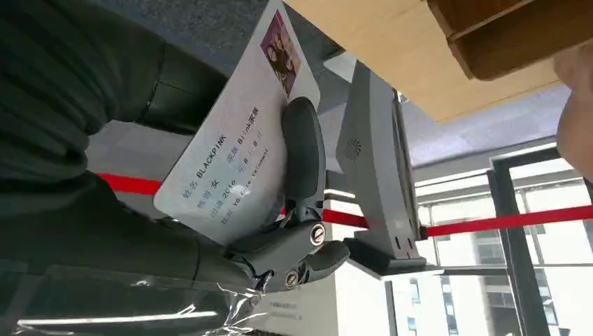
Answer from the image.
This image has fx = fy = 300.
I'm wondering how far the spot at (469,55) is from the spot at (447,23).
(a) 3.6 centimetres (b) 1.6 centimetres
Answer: a
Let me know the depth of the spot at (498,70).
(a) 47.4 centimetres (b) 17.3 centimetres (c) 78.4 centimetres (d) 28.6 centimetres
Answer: b
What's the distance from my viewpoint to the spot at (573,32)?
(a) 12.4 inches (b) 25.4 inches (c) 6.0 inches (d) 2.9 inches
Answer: c
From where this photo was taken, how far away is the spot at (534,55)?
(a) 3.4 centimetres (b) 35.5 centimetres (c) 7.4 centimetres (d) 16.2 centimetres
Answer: d
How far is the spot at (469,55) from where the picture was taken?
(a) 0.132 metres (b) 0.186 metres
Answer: b
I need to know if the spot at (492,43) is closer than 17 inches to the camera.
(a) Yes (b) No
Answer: a
